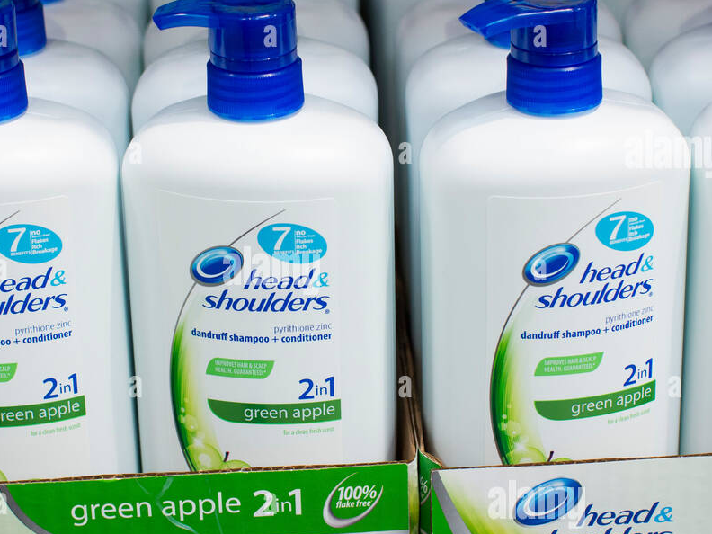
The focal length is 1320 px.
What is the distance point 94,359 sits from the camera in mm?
857

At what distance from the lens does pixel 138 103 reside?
3.19 feet

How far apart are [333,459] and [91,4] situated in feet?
1.53

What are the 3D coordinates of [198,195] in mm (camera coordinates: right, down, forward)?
(-97, -44, 806)

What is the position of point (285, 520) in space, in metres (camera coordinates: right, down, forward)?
(-0.04, 0.15, 0.78)

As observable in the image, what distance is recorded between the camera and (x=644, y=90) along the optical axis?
3.16 feet

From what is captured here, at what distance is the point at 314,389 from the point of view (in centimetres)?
85

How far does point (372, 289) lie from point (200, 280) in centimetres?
11

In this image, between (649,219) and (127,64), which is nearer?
(649,219)

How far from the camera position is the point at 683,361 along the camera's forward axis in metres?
0.91

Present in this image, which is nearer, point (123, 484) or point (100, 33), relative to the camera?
point (123, 484)

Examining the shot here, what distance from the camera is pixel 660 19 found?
3.47ft

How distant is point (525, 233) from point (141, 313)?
0.83 ft

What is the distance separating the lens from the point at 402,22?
43.6 inches

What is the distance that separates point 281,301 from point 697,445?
1.03 ft

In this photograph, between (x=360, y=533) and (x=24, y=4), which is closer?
(x=360, y=533)

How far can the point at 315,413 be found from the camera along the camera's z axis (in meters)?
0.86

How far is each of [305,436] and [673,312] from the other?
0.83 feet

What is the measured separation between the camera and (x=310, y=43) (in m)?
1.02

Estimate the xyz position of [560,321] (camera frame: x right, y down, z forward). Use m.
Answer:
(0.13, 0.03, 0.83)

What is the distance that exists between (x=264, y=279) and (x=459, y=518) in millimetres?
187
